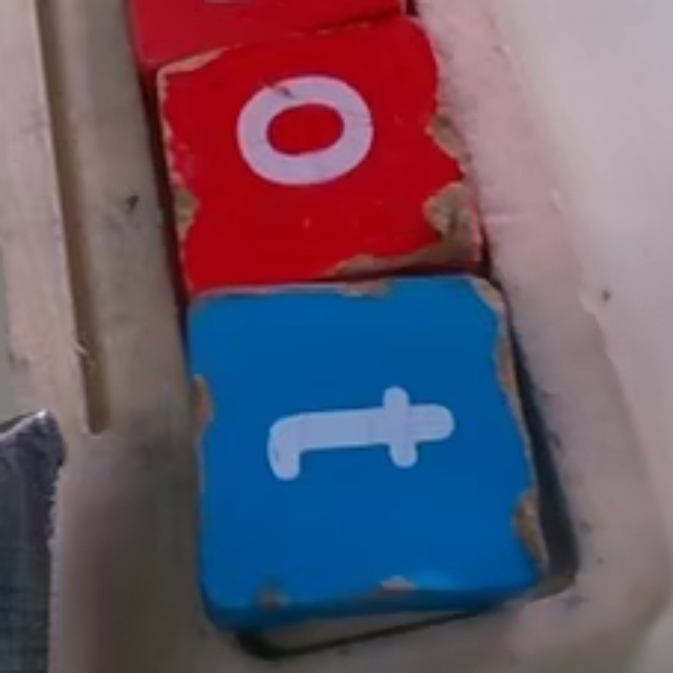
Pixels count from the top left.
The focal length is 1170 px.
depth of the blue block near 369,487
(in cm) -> That's 10.1 cm.
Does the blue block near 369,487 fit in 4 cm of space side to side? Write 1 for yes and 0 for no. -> 1
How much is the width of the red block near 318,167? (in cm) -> About 2.8 cm across.
